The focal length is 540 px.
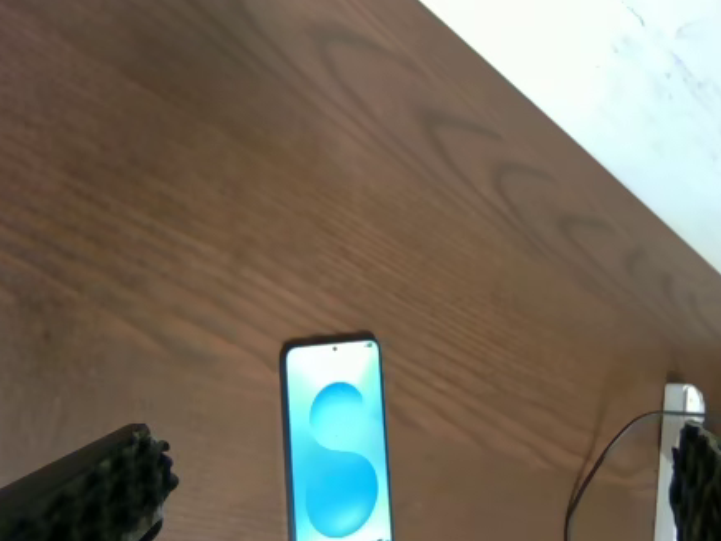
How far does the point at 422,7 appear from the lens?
0.47 metres

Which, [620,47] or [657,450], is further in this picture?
[657,450]

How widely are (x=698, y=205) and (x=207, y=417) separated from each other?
613mm

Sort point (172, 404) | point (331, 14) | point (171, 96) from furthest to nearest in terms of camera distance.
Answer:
1. point (331, 14)
2. point (171, 96)
3. point (172, 404)

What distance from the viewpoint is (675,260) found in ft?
2.23

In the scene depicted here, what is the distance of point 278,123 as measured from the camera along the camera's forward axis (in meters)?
0.38

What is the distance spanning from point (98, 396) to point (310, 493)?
14.0 centimetres

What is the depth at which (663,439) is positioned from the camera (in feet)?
1.98

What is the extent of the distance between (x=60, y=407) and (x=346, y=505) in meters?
0.18

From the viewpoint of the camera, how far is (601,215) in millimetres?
592

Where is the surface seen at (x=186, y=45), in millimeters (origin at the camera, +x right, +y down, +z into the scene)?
(-108, -141, 352)

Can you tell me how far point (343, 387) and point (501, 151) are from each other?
28.0 cm

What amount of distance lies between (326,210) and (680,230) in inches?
21.46

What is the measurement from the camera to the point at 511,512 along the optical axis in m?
0.46

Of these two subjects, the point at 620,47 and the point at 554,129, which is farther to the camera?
the point at 554,129

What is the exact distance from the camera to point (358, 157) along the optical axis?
41.3 centimetres

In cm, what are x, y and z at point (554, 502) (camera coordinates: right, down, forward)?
(18.4, 22.0, 48.8)

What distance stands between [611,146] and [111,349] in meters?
0.52

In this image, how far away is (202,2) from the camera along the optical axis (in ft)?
1.18

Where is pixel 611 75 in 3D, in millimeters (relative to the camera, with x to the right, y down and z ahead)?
(235, -183, 478)

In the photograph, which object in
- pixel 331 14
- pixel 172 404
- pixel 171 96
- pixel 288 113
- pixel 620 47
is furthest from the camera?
pixel 620 47

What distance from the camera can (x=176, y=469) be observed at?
0.32m

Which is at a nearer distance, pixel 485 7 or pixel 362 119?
pixel 362 119
